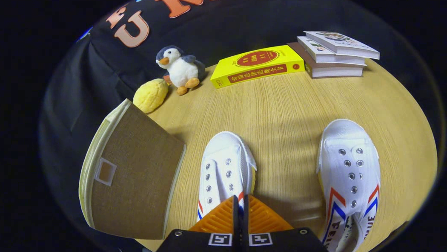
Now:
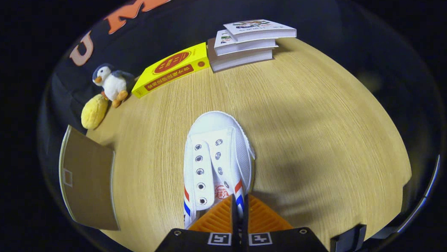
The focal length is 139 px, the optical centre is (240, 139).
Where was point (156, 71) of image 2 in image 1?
[239, 64]
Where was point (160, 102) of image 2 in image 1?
[253, 98]
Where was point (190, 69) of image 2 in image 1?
[284, 70]
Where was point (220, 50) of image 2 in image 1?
[319, 58]
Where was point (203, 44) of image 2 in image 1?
[287, 47]
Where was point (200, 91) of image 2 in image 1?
[305, 94]
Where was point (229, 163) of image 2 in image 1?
[375, 173]
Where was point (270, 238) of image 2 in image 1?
on the gripper
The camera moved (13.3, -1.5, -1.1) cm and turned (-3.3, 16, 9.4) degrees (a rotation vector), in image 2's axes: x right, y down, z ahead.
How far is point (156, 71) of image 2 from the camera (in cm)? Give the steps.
Same point in image 1: (239, 64)
Lens distortion: too large to triangulate
Depth ≈ 33.8 cm
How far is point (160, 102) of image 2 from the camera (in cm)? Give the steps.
Same point in image 1: (253, 98)
Lens distortion: too large to triangulate
Depth ≈ 30.7 cm
